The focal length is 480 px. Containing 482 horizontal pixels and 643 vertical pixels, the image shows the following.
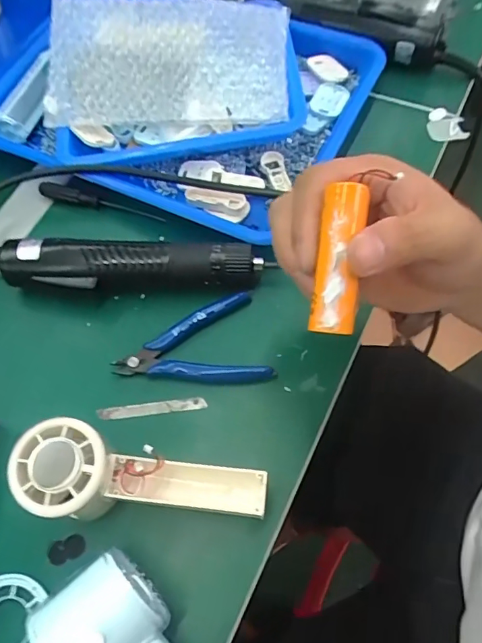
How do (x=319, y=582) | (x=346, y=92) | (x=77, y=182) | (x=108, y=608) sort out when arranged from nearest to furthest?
(x=108, y=608) → (x=77, y=182) → (x=346, y=92) → (x=319, y=582)

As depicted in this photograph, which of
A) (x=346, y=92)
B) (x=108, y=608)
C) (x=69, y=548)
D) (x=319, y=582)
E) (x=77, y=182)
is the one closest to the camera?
(x=108, y=608)

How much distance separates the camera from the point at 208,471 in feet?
0.935

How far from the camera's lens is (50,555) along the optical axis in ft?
0.988

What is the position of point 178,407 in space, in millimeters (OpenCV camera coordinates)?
(-46, 63, 345)

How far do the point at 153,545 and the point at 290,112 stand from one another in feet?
1.188

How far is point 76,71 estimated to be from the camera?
439 millimetres

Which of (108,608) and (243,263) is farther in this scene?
(243,263)

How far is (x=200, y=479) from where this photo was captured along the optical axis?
283 millimetres

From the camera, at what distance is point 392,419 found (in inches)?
23.14

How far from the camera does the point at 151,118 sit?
0.430m

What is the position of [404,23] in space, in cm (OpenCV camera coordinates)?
(14.9, -27.1, 46.9)

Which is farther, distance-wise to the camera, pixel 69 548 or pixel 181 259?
pixel 181 259

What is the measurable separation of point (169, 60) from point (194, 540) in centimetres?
40.5

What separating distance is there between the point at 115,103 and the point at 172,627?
0.420 meters

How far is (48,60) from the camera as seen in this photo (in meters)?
0.447

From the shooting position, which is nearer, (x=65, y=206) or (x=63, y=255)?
(x=63, y=255)

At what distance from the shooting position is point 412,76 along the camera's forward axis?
0.480m

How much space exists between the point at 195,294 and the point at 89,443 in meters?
0.146

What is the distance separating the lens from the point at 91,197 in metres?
0.428

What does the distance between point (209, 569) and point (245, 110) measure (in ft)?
1.207

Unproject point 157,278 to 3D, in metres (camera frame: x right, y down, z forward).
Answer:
(-0.065, -0.033, 0.369)

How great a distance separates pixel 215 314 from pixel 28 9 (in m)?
0.488
